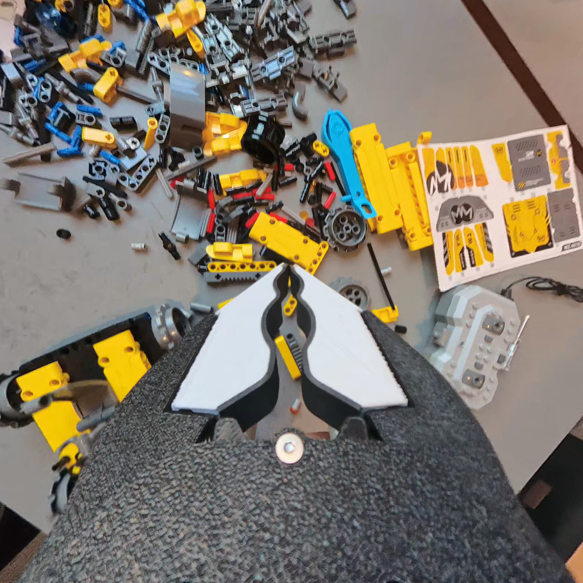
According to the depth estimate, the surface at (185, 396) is 2.6 in from the camera.
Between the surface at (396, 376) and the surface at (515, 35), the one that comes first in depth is the surface at (396, 376).
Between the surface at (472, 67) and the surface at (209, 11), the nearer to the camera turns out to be the surface at (209, 11).
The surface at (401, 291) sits 9.1 in from the camera.
